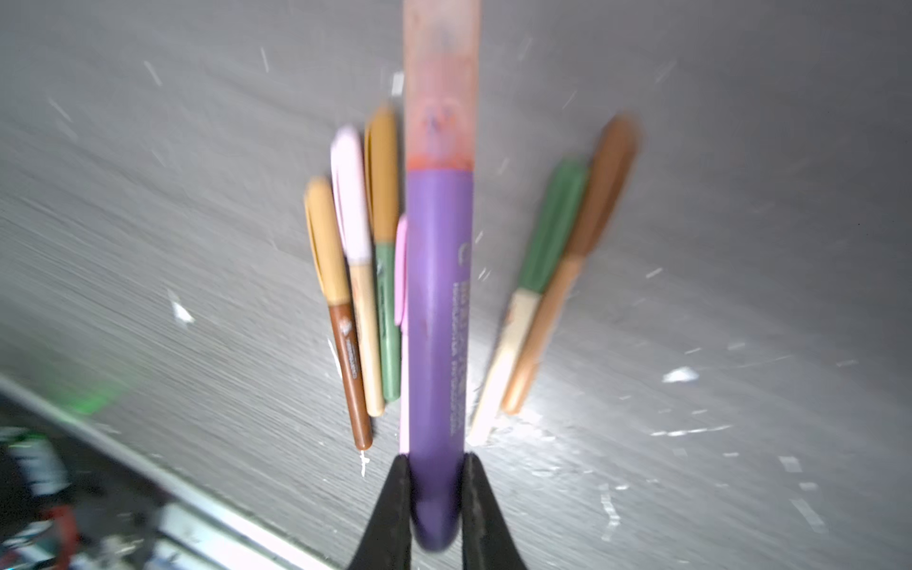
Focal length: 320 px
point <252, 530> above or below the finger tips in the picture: below
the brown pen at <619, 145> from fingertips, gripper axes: 7.6 cm right, then 7.7 cm up, then 8.7 cm forward
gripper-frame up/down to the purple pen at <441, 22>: 10.3 cm up
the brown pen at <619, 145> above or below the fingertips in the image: above
